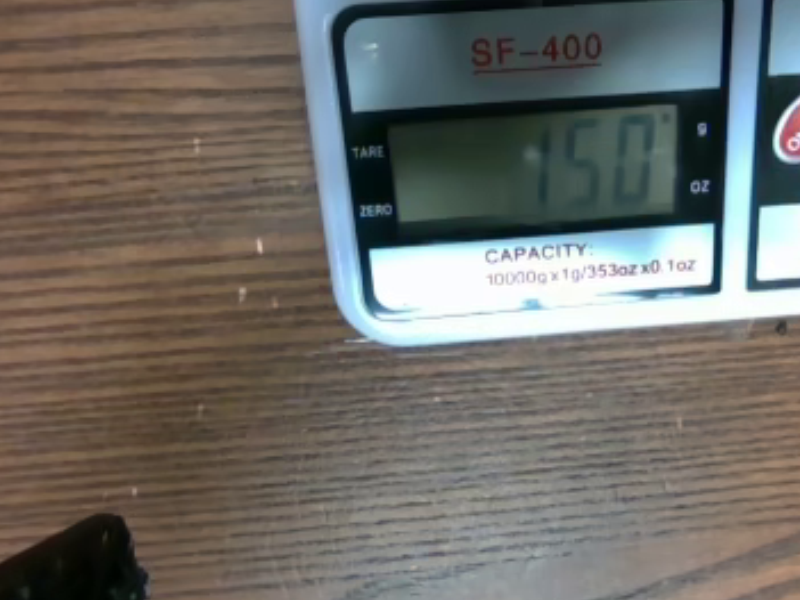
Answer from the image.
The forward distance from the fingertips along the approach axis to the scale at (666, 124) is 6.3 centimeters.
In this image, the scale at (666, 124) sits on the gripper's right.
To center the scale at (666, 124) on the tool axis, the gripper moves 3.0 centimeters right and 4.2 centimeters up.
